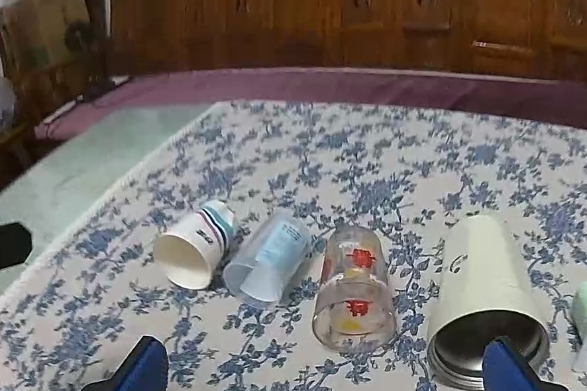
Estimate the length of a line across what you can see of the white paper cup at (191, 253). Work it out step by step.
Physical size ≈ 9.4 cm
Opposite edges: (165, 273), (234, 222)
Size in the image = sqrt((234 - 165)^2 + (273 - 222)^2) = 86 px
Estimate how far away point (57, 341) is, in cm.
36.5
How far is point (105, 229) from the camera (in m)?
0.52
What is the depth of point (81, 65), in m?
1.59
